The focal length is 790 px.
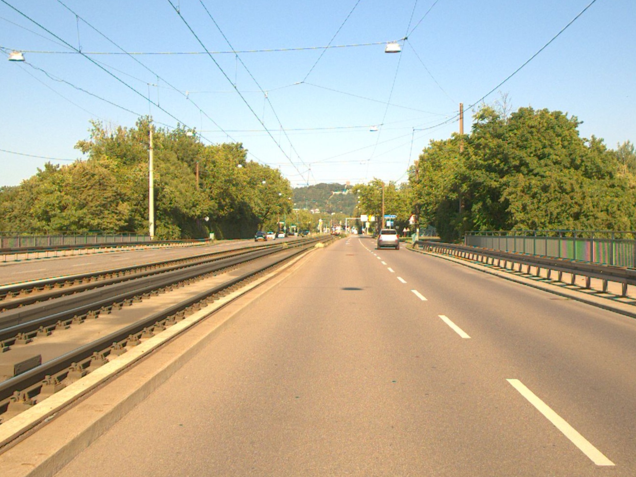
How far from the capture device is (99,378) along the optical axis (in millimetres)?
7452

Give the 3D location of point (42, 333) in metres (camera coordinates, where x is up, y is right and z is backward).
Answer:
(-1.26, -3.81, -11.18)

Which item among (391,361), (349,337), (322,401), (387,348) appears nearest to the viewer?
(322,401)

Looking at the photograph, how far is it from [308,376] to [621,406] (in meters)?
3.07

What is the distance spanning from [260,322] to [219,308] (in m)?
1.03

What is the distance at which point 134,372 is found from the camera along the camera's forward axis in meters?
7.69

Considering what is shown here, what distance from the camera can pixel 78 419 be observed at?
5.86 m

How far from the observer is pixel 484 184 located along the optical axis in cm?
5929

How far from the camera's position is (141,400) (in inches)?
272

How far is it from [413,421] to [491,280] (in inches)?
711

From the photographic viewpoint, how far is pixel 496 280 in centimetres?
2376

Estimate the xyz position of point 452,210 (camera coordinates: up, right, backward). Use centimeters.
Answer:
(248, 1267, -7357)

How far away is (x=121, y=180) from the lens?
8107 centimetres

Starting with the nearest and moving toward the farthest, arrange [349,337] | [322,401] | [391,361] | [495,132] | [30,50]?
1. [322,401]
2. [391,361]
3. [349,337]
4. [30,50]
5. [495,132]

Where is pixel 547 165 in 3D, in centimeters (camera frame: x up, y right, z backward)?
(507, 1676, -5656)

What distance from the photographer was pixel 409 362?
355 inches

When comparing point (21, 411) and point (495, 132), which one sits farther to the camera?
point (495, 132)

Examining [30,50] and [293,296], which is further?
[30,50]

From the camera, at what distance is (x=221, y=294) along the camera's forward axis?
17204 millimetres

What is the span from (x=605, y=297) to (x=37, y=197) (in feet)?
223

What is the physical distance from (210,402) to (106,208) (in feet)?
239

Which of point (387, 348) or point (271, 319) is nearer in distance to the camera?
point (387, 348)

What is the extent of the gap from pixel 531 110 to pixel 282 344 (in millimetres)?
54849
